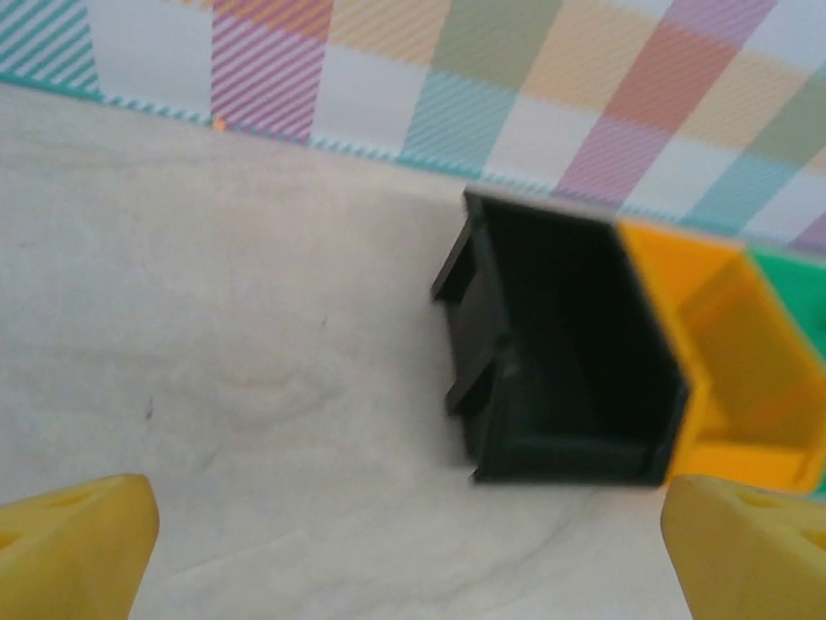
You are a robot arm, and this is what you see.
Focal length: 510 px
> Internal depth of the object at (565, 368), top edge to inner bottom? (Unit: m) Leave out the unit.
0.077
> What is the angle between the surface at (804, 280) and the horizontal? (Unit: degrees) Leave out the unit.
82
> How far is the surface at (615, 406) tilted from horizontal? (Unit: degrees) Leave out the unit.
89
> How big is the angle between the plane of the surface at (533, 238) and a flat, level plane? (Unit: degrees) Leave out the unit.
83
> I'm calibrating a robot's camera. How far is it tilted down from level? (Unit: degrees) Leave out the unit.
47
